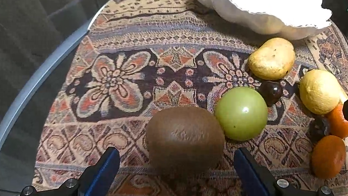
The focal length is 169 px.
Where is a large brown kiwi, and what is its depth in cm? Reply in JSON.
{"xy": [186, 138], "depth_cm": 11.7}
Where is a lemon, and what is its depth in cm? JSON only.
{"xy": [318, 92], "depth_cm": 13.6}
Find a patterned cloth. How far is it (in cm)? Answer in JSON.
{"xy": [129, 82], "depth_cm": 18.9}
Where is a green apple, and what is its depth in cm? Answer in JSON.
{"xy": [242, 113], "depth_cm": 13.0}
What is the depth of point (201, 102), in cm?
17.7
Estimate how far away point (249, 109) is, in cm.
13.0
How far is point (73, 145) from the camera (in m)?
0.157
